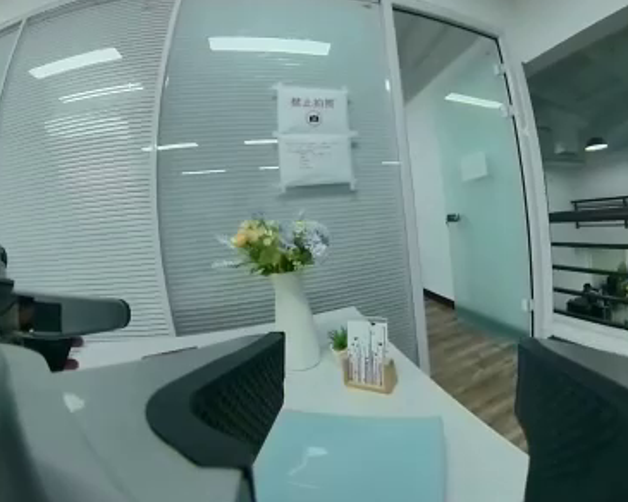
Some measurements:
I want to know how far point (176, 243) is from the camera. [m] 1.080 meters
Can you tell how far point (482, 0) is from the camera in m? 1.032 meters
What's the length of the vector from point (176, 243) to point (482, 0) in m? 2.334 meters
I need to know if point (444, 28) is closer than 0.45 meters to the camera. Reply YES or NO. NO
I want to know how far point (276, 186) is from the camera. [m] 1.093 meters
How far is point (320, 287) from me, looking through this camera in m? 1.151 meters
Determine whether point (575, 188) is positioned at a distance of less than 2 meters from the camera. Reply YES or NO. NO
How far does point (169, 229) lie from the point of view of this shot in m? 1.071 meters
